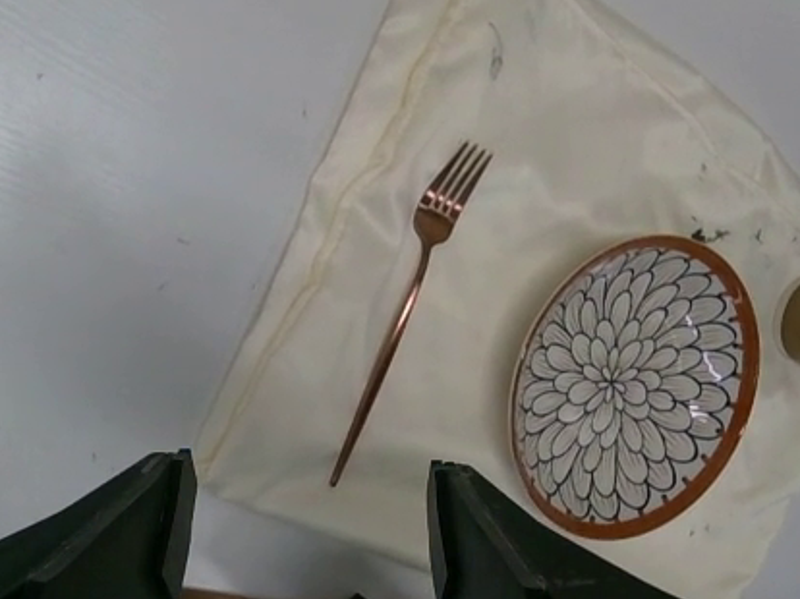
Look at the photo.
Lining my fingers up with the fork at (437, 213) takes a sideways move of 62 mm right.
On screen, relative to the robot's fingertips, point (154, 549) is lower.
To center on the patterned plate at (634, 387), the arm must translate right.
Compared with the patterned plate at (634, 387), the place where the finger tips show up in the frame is lower.
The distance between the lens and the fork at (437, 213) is 438 mm.
